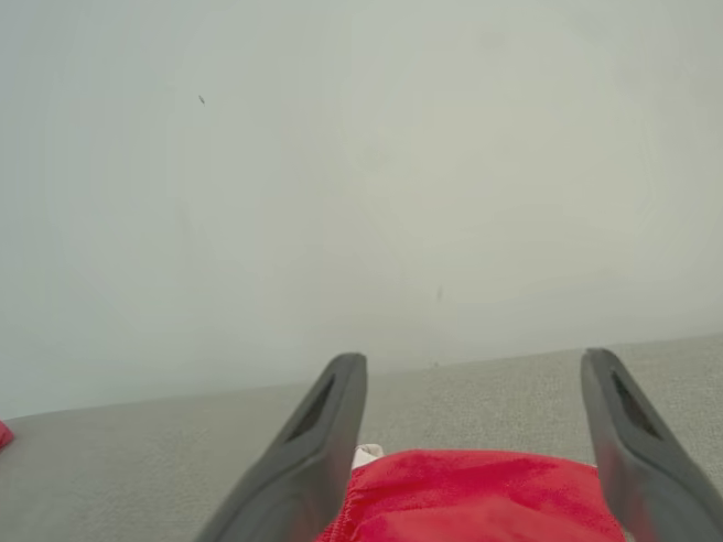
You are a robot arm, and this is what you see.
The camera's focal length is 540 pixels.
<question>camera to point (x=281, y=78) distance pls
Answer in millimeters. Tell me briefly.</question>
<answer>Roughly 587 mm from the viewpoint.</answer>
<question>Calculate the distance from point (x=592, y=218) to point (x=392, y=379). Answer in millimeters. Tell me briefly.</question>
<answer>Somewhere around 258 mm.</answer>
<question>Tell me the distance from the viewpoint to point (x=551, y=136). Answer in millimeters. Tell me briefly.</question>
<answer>Somewhere near 510 mm.</answer>
